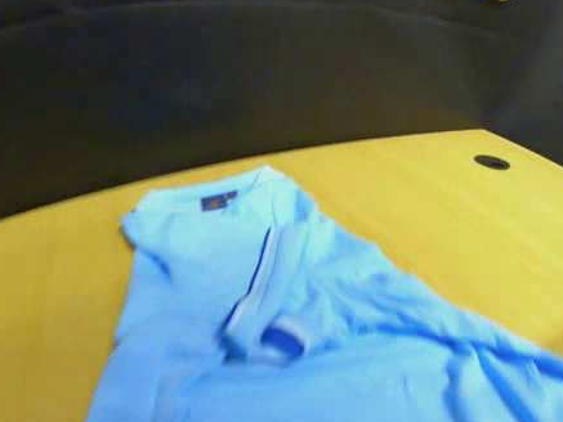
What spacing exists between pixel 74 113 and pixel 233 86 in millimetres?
177

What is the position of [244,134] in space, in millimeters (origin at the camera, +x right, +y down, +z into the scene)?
(-44, -109, 502)

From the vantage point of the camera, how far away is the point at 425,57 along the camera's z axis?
1.687 feet

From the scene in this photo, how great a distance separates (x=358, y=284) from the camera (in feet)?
0.829

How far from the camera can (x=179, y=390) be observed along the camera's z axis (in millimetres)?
179

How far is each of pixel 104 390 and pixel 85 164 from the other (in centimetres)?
34.3

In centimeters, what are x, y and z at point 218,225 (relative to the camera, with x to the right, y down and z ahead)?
(-5.9, 1.5, 38.3)

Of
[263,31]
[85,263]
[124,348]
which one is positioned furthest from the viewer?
[263,31]

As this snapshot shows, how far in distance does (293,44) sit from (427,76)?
8.40 inches

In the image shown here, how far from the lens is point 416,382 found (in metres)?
0.185

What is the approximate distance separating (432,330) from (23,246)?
1.309 feet

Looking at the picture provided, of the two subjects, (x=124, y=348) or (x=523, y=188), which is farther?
(x=523, y=188)

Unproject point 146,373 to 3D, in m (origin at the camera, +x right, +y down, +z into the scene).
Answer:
(-0.069, 0.093, 0.186)

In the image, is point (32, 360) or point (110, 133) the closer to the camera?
point (32, 360)

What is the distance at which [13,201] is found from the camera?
1.395 feet

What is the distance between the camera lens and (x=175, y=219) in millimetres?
409

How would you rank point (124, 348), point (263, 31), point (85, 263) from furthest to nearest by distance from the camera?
point (263, 31)
point (85, 263)
point (124, 348)

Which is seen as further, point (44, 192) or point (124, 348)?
point (44, 192)

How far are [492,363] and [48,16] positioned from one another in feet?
1.521

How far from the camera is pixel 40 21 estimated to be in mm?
306

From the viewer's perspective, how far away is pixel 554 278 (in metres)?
0.280

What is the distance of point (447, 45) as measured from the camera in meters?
0.516

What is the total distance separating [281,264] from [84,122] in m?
0.292
